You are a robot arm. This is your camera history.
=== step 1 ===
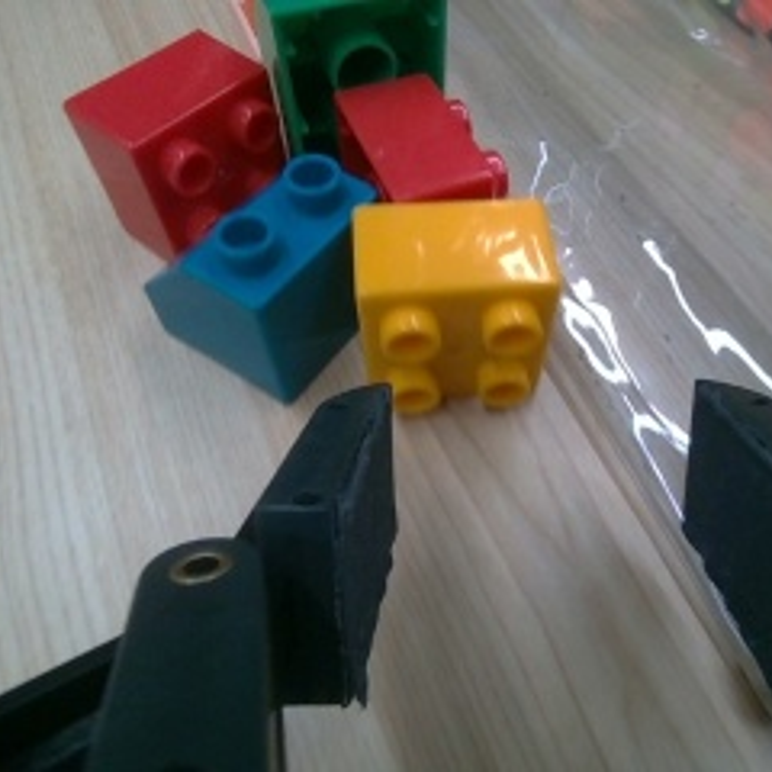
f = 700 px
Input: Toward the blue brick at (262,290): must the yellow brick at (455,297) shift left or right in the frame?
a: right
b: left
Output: b: left
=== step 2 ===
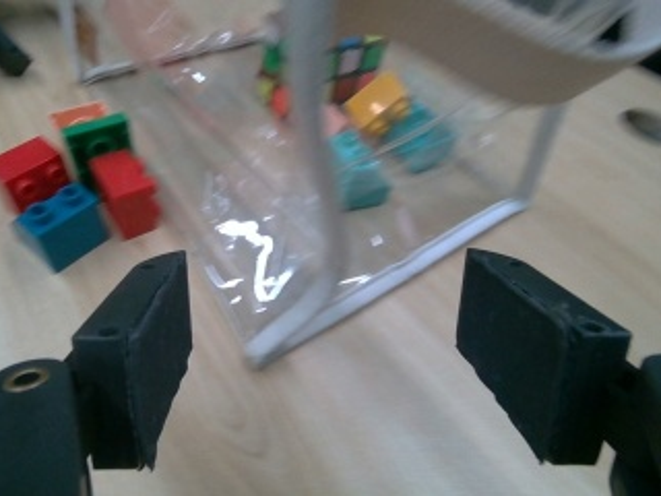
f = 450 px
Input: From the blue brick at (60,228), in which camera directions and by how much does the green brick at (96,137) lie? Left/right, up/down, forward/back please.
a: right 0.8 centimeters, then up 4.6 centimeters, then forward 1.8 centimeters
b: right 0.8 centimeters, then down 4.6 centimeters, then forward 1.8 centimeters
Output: a: right 0.8 centimeters, then up 4.6 centimeters, then forward 1.8 centimeters
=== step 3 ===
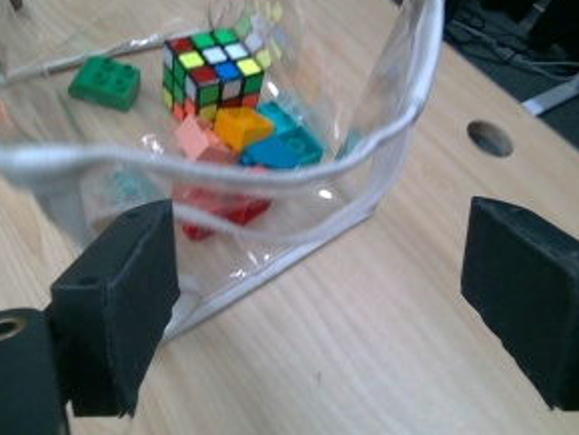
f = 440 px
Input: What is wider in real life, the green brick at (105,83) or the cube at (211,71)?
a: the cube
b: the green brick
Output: a: the cube
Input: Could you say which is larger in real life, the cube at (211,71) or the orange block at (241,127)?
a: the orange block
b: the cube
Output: b: the cube
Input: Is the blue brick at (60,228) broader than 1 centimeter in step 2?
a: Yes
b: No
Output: a: Yes
